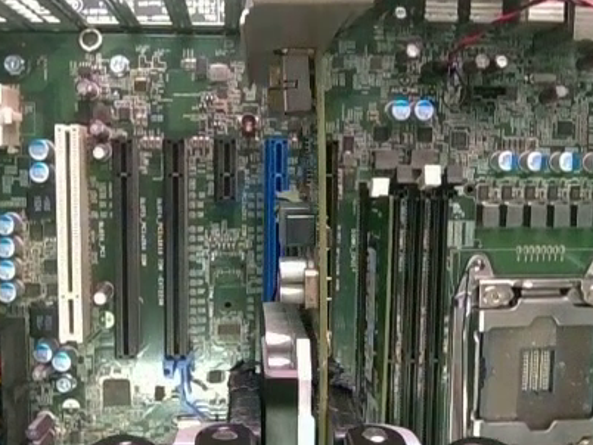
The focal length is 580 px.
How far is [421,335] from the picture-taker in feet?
0.83

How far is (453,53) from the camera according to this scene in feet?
0.72

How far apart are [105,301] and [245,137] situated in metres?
0.09

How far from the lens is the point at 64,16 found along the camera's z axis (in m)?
0.21

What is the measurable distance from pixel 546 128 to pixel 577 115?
0.01 m

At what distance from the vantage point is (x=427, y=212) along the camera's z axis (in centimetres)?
24.6

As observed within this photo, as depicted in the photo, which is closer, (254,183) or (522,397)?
(254,183)

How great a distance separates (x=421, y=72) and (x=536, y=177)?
0.07m

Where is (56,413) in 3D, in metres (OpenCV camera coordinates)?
(-0.101, 0.081, 0.240)

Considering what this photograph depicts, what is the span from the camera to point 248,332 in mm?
247

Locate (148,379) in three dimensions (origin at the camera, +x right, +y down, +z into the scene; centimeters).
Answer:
(-6.3, 6.7, 24.3)

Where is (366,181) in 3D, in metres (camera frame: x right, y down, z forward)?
(0.029, -0.017, 0.245)

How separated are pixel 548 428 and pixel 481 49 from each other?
16.8cm

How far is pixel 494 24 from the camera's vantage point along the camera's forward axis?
0.768 ft

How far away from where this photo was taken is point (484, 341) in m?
0.26

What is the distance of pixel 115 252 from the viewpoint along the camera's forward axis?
0.773 feet

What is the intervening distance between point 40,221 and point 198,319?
76 mm

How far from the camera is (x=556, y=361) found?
0.26m

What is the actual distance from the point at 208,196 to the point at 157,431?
0.337 ft

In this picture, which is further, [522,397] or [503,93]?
[522,397]

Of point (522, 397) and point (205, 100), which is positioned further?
point (522, 397)
